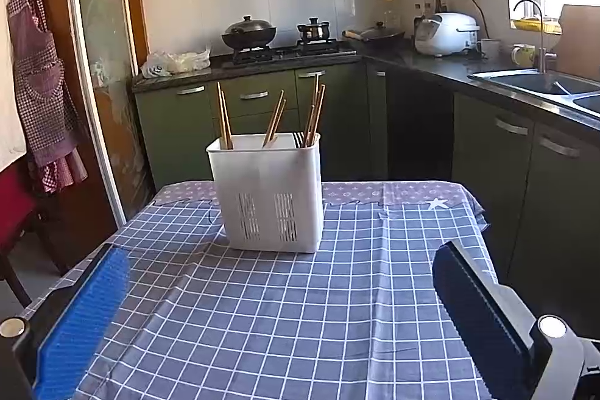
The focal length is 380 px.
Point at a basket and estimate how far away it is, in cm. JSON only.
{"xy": [267, 190], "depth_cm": 48.3}
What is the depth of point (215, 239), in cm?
56.9
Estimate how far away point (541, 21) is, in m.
1.155
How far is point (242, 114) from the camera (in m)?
2.022
